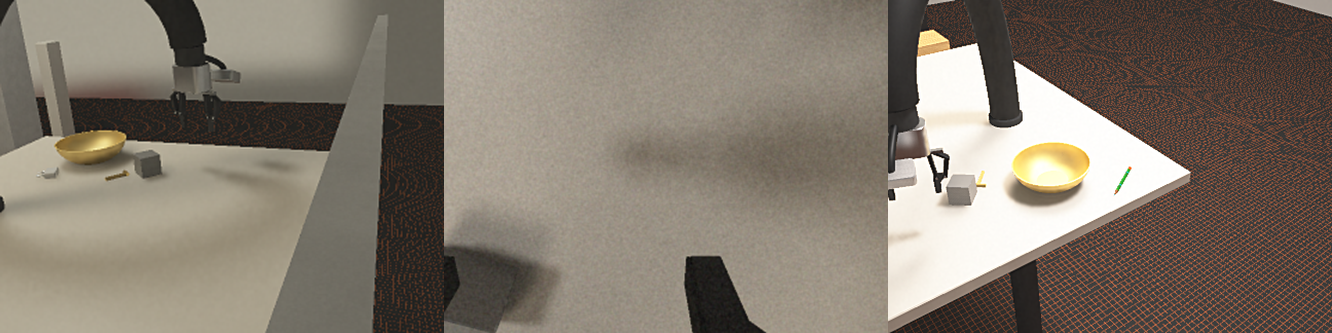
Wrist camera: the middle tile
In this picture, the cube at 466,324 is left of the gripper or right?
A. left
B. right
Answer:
A
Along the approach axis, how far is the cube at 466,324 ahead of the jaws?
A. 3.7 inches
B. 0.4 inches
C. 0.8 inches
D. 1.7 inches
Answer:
D
